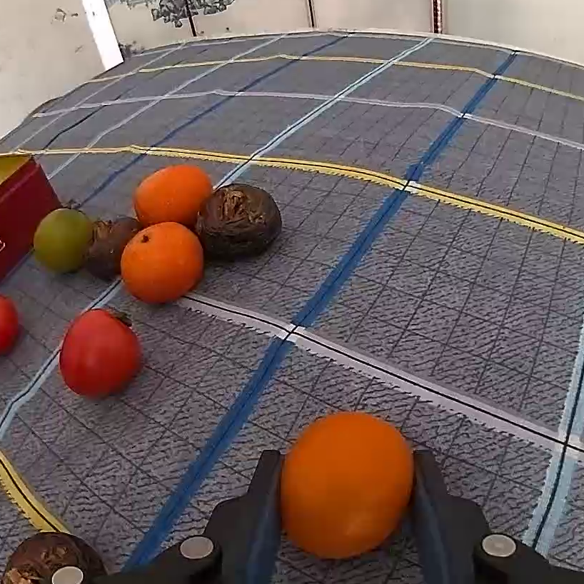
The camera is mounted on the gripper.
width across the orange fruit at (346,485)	32 mm
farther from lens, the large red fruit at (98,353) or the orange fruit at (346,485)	the large red fruit
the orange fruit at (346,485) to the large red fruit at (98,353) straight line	101 mm
